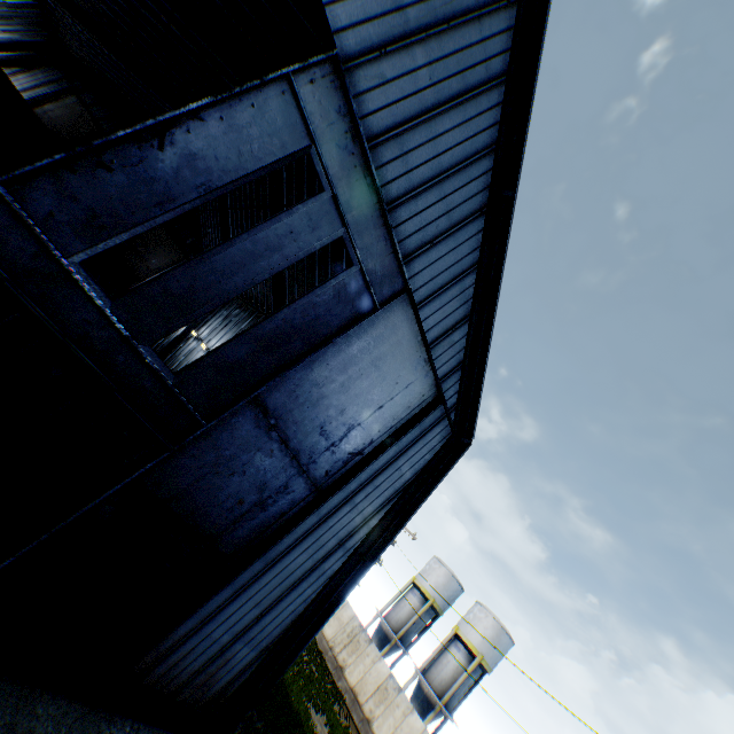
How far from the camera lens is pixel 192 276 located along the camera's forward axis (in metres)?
6.22

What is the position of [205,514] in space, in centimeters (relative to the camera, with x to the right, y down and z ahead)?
(-350, 320, 798)

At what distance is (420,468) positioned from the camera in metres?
11.6

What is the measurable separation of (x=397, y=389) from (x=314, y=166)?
564 cm

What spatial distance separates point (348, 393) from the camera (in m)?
9.06

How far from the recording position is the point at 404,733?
2350 centimetres

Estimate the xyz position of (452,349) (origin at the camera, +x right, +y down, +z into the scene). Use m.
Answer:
(2.48, -0.52, 10.66)

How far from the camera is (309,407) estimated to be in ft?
28.1

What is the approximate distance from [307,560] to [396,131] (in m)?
10.8

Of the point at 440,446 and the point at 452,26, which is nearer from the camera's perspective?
the point at 452,26

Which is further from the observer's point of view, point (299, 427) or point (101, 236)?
point (299, 427)

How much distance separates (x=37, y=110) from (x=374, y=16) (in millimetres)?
48123

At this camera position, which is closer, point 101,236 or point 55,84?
point 101,236

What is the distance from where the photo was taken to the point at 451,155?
8492mm

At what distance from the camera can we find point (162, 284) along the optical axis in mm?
6020

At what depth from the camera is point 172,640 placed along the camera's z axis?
8570mm

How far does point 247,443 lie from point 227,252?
397 centimetres

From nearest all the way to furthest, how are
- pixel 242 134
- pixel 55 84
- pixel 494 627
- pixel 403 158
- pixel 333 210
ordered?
pixel 242 134, pixel 333 210, pixel 403 158, pixel 494 627, pixel 55 84

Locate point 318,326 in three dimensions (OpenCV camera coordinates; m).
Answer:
(-1.04, -0.87, 7.84)

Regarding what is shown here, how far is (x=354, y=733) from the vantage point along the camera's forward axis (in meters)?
23.7

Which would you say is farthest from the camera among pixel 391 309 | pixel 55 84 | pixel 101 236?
pixel 55 84

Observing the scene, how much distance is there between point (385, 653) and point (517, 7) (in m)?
42.5

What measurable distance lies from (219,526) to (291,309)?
204 inches
